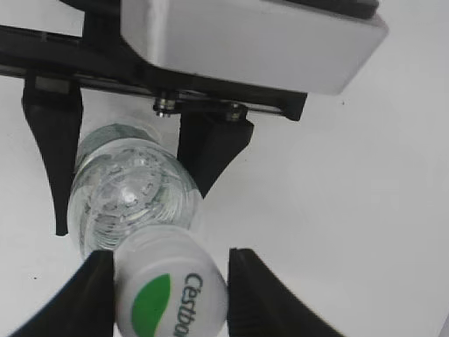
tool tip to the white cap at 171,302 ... 1.1 cm
